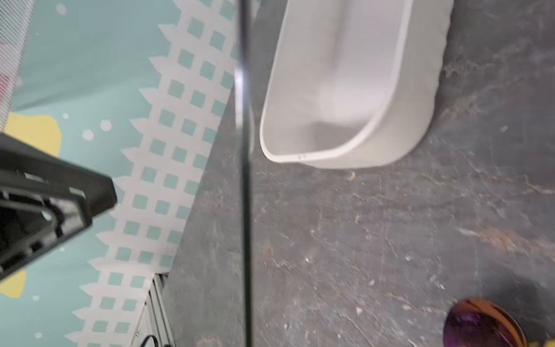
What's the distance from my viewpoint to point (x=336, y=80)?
Around 0.362 m.

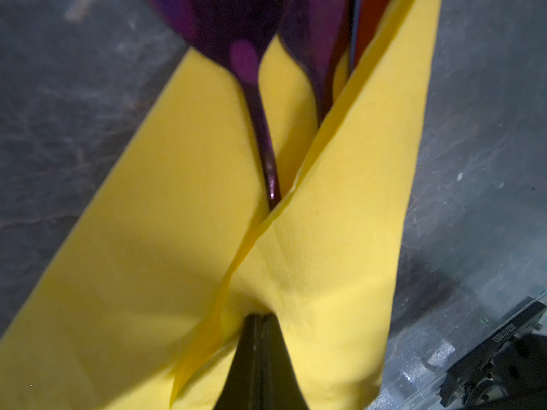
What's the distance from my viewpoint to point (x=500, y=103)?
Around 0.117 m.

